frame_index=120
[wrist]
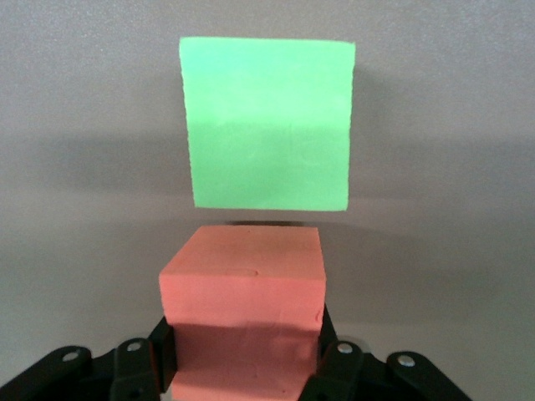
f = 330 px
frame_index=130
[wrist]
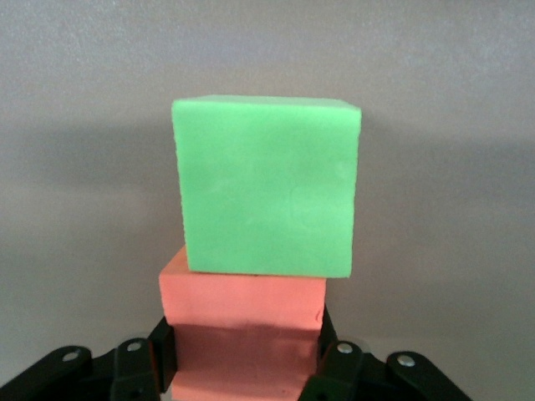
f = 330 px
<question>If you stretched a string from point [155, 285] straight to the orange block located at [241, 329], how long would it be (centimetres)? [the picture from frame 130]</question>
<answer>9cm</answer>
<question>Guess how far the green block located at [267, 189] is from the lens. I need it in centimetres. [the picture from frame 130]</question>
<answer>10cm</answer>
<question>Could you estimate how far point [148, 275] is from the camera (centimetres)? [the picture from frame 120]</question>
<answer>21cm</answer>
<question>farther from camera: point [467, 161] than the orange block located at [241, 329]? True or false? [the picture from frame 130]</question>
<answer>true</answer>
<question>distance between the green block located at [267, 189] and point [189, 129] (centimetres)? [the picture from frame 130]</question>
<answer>3cm</answer>
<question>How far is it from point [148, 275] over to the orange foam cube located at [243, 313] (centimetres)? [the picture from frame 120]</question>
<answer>11cm</answer>
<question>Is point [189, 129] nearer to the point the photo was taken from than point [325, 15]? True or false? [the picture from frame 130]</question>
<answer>true</answer>
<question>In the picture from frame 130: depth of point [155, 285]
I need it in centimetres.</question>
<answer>19cm</answer>
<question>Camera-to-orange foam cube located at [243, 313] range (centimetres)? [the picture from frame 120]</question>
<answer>12cm</answer>
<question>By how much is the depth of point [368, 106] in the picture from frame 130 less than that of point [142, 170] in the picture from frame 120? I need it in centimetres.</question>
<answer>3cm</answer>
